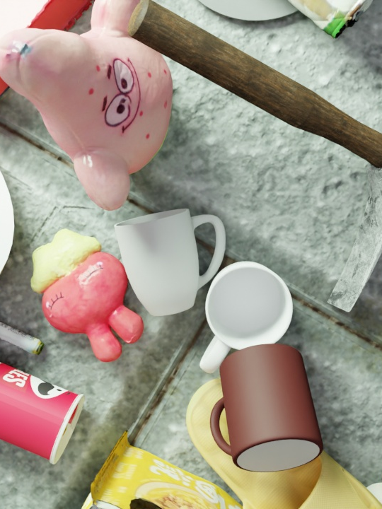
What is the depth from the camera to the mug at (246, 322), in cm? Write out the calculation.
Edges: (218, 272), (217, 369)
Physical span across the view ≈ 8.9 cm
Span in the image = √((218 - 217)² + (369 - 272)²) = 97 px
Focal length ≈ 650 px
Depth = focal length × physical span / span in the image = 650 × 8.9 / 97 = 59.6 cm
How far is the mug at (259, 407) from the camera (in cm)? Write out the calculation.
Edges: (266, 344), (266, 472)
Physical span across the view ≈ 10.8 cm
Span in the image = 472 - 344 = 128 px
Depth = focal length × physical span / span in the image = 650 × 10.8 / 128 = 54.8 cm
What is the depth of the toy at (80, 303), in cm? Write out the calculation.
Edges: (39, 246), (135, 342)
Physical span across the view ≈ 13.1 cm
Span in the image = √((135 - 39)² + (342 - 246)²) = 136 px
Depth = focal length × physical span / span in the image = 650 × 13.1 / 136 = 62.6 cm
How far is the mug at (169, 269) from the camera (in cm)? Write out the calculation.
Edges: (117, 244), (226, 244)
Physical span across the view ≈ 10.3 cm
Span in the image = 226 - 117 = 109 px
Depth = focal length × physical span / span in the image = 650 × 10.3 / 109 = 61.4 cm
